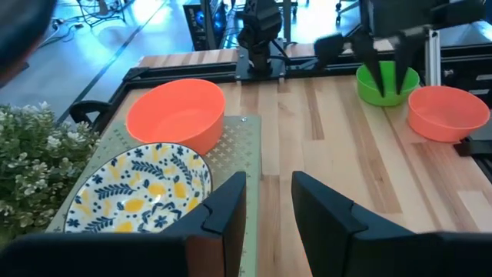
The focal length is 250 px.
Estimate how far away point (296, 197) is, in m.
0.098
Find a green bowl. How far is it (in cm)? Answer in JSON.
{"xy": [367, 91], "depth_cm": 51.5}
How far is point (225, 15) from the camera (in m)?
2.673
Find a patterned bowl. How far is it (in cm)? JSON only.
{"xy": [149, 185], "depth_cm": 25.2}
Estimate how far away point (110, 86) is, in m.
2.373
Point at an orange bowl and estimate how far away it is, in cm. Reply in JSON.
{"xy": [177, 114], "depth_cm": 35.5}
